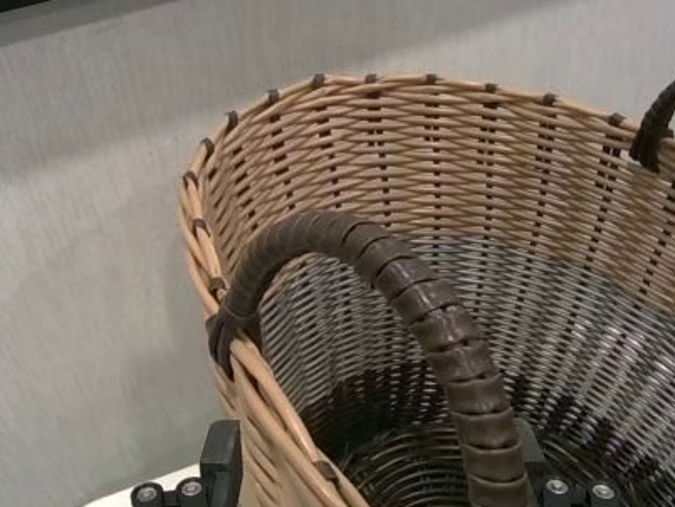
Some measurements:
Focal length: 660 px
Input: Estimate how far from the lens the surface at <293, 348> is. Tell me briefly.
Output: 18.5 inches or so.
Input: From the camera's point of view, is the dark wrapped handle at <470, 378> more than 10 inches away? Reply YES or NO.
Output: NO
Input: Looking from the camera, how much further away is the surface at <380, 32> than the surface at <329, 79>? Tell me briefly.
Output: That's about 5.2 inches.
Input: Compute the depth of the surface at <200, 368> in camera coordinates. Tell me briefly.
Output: Around 25.9 inches.
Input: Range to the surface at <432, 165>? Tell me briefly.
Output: 18.0 inches, roughly.
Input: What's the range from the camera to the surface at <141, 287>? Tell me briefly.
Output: The depth is 22.3 inches.
